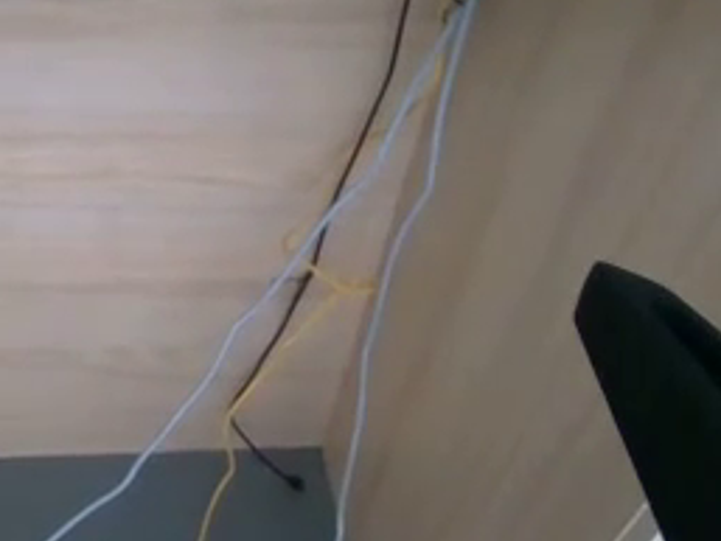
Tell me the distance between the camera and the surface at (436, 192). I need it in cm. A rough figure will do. The surface at (436, 192) sits about 96 centimeters away.
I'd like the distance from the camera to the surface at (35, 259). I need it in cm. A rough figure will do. It's 99 centimeters away.
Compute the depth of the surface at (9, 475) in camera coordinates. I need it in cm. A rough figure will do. Somewhere near 119 centimeters.
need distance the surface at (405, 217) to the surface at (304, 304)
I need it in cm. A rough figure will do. Around 18 centimeters.
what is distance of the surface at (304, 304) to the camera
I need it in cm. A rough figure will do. Close to 112 centimeters.
